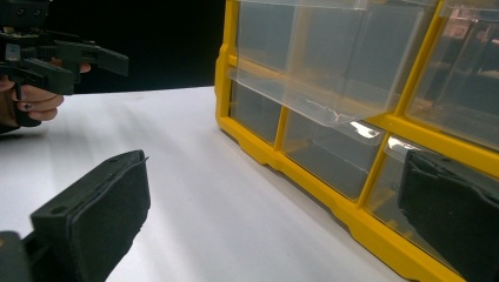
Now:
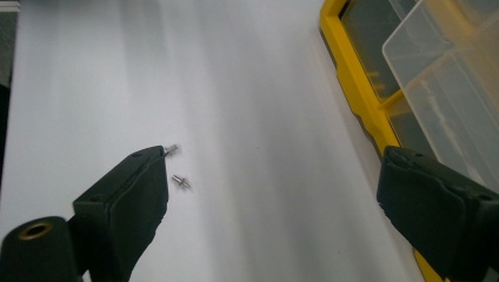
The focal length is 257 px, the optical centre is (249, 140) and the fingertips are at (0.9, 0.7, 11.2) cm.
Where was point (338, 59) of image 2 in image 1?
[238, 137]
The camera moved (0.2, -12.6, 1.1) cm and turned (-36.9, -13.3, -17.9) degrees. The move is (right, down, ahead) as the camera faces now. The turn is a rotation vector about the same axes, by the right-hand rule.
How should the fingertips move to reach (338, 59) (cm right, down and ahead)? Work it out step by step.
Match in image 1: (238, 137)
Lens distortion: small
Without the rotation = (238, 137) rotated by (36.9, 13.3, 17.9) degrees = (338, -51)
Shift in y = -51 − 59 = -110 px
Pixels from centre = -51 − 140 = -191 px
Depth = (focal length × move down − pixels from centre × move ahead) / shift = (257 × (-12.6) − (-191) × 1.1) / (-110) = (-3238.2 − (-210.1)) / (-110) = -3028.1 / (-110) = 27.5 cm
Right of the camera ≈ 9.6 cm
Down from the camera ≈ -8.8 cm
Offset = (right, down, depth) − fingertips = (9.6, -8.8, 27.5) − (0.9, 0.7, 11.2) = (8.7, -9.5, 16.3) cm
Between the fingers? no
